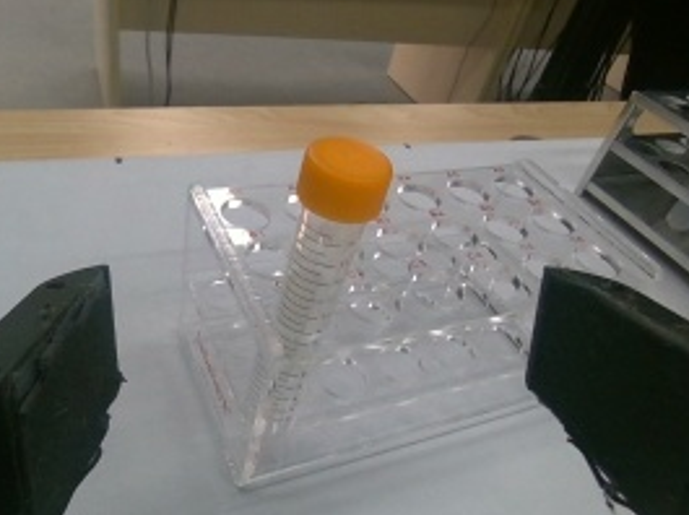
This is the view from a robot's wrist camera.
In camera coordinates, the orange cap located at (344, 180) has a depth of 12.3cm.
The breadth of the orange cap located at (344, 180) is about 2.0cm.
